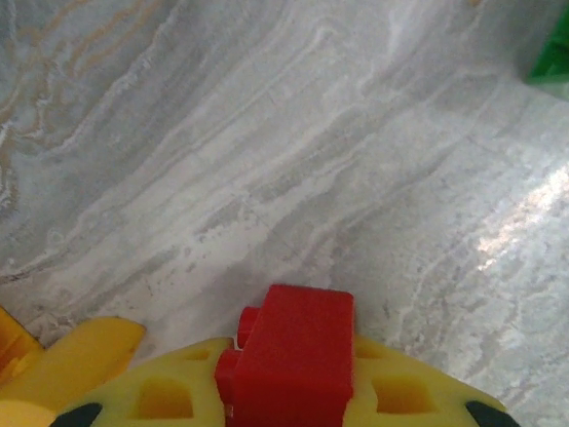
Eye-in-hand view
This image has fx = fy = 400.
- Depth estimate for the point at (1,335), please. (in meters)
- The camera is 0.109 meters from the point at (1,335).
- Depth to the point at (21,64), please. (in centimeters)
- I'd say 9.0 centimeters.
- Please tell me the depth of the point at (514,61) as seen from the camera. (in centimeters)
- Looks like 7.3 centimeters.
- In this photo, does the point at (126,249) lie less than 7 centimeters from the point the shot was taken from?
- No
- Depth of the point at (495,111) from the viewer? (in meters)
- 0.076 meters, roughly.
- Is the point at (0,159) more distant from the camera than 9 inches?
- No
